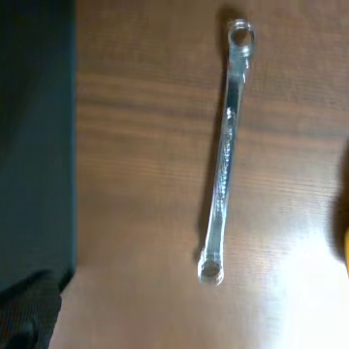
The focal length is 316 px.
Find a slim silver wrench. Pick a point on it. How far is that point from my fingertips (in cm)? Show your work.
Where the fingertips would meet: pixel (209, 288), depth ~ 9.5 cm
Slim silver wrench: pixel (225, 145), depth ~ 19.7 cm
Forward = object depth - fingertip depth = 19.7 - 9.5 = 10.2 cm
Right of the fingertips ~ 1.0 cm
Down from the fingertips ~ -5.2 cm
Straight-line distance = sqrt(forward**2 + right**2 + down**2) = sqrt(10.2**2 + 1.0**2 + (-5.2)**2) = 11.5 cm
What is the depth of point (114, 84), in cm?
18.7
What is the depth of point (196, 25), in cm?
17.6
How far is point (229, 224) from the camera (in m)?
0.214
